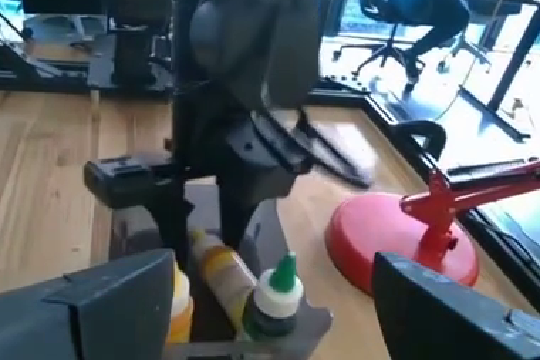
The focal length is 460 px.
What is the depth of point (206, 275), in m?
0.329
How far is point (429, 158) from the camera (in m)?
0.612
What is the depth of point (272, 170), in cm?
29.0
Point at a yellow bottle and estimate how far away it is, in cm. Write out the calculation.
Pixel: (225, 273)
Endpoints: (208, 285), (243, 262)
Size in pixels = √((243 − 208)² + (285 − 262)²) = 42 px
Actual size ≈ 2.8 cm
Distance = focal length × actual size / size in pixels = 460 × 2.8 / 42 = 30.7 cm
